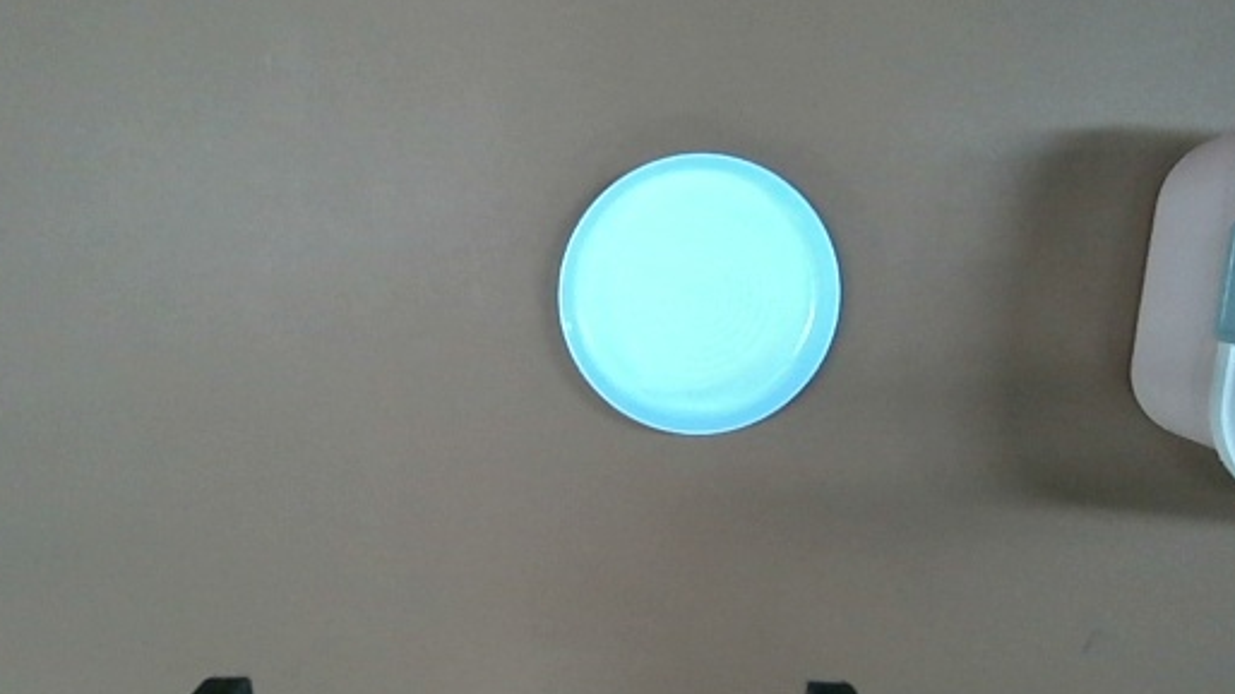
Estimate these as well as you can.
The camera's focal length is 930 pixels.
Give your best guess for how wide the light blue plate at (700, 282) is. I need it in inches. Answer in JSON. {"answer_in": 7.4}
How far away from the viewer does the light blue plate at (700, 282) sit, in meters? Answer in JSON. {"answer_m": 0.630}
